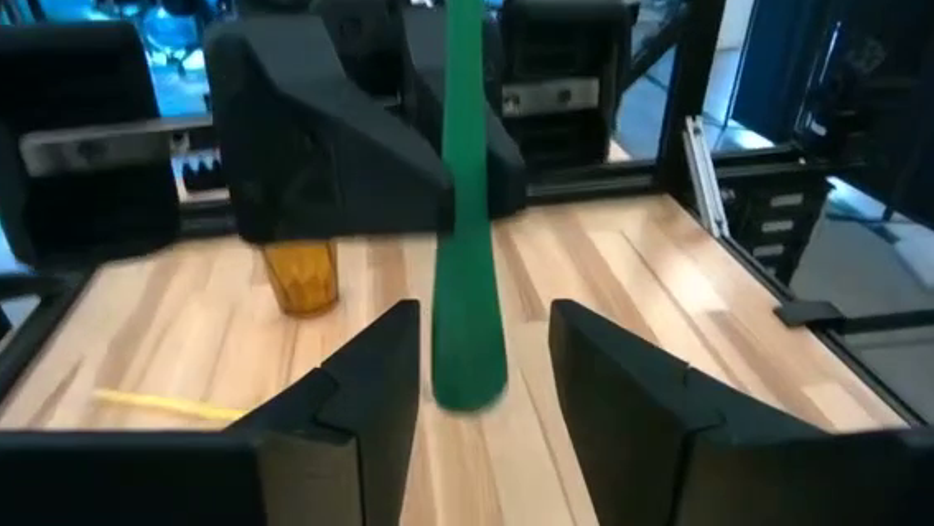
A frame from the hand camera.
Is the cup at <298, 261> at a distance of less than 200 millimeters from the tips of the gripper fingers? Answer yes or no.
no
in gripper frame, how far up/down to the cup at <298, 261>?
down: 138 millimeters
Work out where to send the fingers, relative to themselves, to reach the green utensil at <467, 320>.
left: 5 millimeters, up: 4 millimeters, back: 4 millimeters
